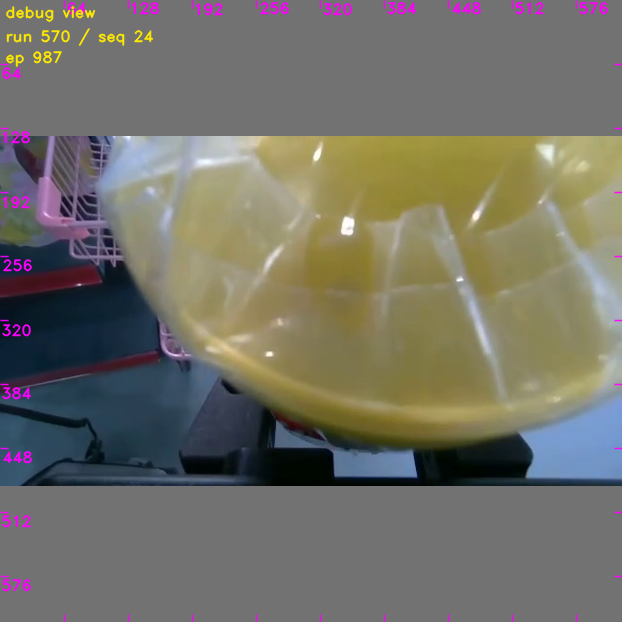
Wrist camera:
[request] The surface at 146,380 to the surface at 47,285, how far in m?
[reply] 0.476 meters.
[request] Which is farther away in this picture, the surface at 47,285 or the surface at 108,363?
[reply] The surface at 108,363.
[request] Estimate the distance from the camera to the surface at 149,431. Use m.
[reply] 0.956 meters.
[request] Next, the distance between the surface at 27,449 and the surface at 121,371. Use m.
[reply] 0.289 meters.
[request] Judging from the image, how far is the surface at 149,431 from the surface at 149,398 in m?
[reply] 0.094 meters.
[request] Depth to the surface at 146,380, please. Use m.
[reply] 0.998 meters.
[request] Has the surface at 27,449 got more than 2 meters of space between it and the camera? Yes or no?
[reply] No.
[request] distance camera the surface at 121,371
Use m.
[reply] 0.994 meters.
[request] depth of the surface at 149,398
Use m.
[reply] 0.984 meters.
